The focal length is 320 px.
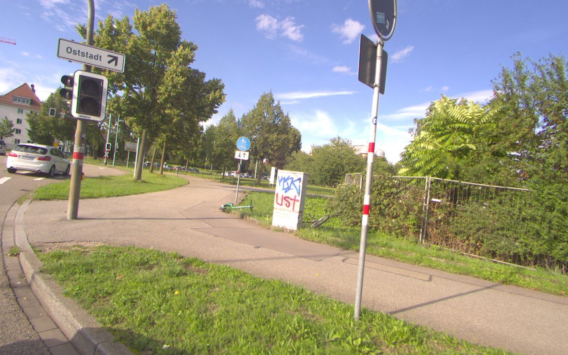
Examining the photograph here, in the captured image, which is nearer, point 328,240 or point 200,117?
point 328,240

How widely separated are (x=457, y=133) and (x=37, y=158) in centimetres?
1802

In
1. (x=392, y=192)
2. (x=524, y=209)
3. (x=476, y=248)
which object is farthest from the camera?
(x=392, y=192)

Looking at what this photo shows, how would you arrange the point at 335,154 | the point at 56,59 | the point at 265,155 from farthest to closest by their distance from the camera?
1. the point at 335,154
2. the point at 265,155
3. the point at 56,59

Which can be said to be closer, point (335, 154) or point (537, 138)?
point (537, 138)

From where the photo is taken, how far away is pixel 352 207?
12.5 m

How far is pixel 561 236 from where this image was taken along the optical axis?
7.07 meters

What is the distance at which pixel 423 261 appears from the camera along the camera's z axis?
6455mm

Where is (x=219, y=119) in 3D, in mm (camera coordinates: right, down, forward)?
(-8258, -7171, 41758)

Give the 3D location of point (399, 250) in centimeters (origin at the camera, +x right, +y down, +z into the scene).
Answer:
(252, 153, 688)

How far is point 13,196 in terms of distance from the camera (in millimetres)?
9620

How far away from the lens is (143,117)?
17677 mm

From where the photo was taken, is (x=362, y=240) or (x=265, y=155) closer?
(x=362, y=240)

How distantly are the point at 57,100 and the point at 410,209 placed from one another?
60487mm

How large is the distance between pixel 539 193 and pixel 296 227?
569 centimetres

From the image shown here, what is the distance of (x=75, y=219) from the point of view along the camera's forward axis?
7.32 metres

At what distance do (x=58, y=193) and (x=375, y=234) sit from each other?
9.90 meters

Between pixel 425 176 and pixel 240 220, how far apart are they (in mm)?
5392

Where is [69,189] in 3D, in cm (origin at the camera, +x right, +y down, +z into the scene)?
(-754, 40, 1143)

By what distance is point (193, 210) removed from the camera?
417 inches

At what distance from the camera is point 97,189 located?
12.7 m

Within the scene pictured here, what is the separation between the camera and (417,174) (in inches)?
396

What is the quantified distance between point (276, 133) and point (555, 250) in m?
23.7
